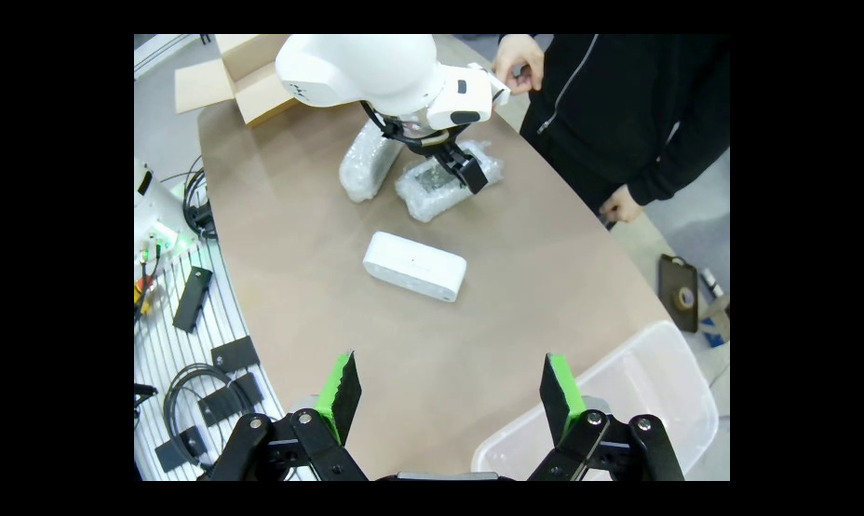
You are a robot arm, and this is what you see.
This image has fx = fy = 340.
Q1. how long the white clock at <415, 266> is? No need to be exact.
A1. 13 cm or so.

